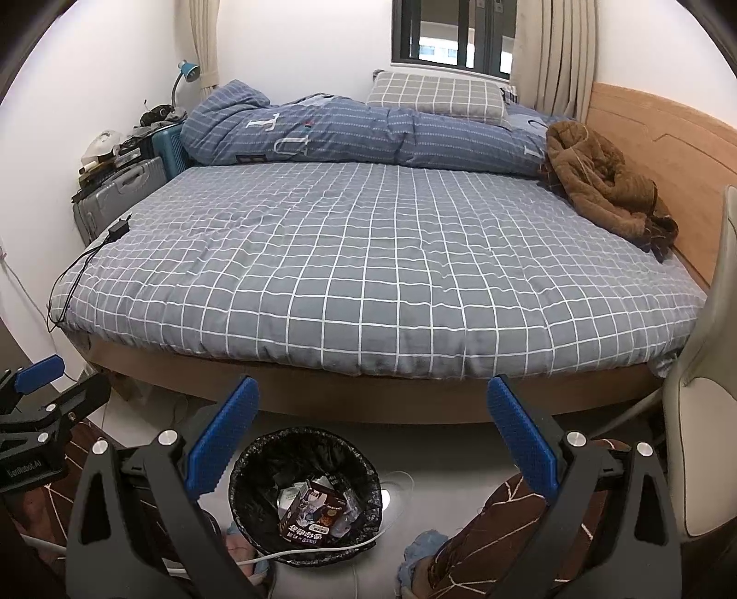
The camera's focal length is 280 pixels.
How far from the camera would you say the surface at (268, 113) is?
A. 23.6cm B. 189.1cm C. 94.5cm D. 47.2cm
C. 94.5cm
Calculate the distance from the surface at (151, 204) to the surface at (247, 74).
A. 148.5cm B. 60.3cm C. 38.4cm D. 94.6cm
D. 94.6cm
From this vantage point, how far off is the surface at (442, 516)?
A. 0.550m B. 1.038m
A. 0.550m
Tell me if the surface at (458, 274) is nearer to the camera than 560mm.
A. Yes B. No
A. Yes
